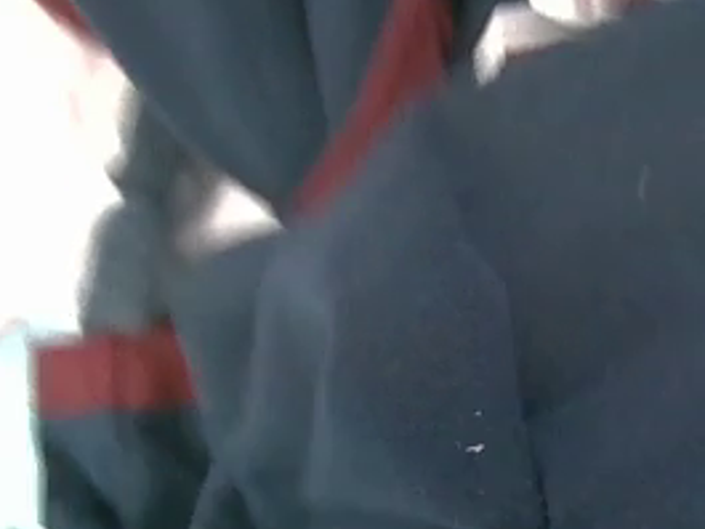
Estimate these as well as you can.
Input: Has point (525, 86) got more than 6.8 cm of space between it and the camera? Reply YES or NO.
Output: YES
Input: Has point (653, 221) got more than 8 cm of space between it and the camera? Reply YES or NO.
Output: YES
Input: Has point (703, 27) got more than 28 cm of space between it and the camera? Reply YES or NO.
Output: NO
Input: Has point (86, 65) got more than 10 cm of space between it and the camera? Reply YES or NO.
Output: YES
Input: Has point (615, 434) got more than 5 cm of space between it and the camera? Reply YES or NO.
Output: YES
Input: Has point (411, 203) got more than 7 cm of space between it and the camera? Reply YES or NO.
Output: YES
